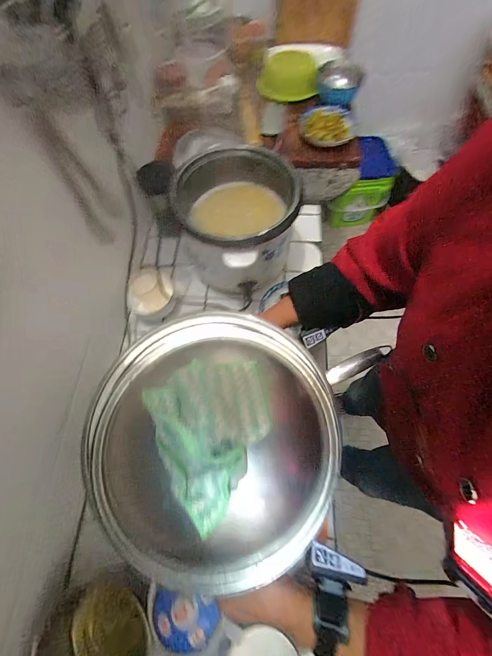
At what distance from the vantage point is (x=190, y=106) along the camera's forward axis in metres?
0.870

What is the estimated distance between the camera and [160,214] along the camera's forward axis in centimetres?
76.5

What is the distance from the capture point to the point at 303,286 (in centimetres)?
49.5

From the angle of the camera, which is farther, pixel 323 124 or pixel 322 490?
pixel 323 124

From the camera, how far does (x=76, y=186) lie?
50.5 cm

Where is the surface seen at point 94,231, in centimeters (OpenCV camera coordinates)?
(-30.0, -19.2, 57.5)

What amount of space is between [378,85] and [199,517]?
1.808 m

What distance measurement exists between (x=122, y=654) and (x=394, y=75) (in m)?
2.118

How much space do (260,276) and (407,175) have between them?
1446 millimetres

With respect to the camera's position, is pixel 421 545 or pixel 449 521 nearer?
pixel 449 521

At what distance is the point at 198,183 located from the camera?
0.699m

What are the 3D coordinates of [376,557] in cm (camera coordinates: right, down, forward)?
(20.1, 35.3, 44.6)

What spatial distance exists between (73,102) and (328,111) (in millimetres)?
820

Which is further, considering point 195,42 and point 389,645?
point 195,42

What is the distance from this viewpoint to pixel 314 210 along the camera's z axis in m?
0.858

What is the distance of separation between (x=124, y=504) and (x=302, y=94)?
4.047 ft

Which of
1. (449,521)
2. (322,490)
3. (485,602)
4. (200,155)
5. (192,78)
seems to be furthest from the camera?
(192,78)

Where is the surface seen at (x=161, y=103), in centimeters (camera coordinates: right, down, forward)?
(-25.2, -67.0, 86.6)

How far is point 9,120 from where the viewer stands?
1.293 ft

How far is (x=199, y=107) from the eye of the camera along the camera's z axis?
89.0cm

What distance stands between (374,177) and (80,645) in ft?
6.365

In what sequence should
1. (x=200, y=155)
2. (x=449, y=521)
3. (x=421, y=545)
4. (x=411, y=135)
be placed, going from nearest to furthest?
(x=449, y=521) < (x=421, y=545) < (x=200, y=155) < (x=411, y=135)

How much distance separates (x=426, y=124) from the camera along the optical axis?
1.641m
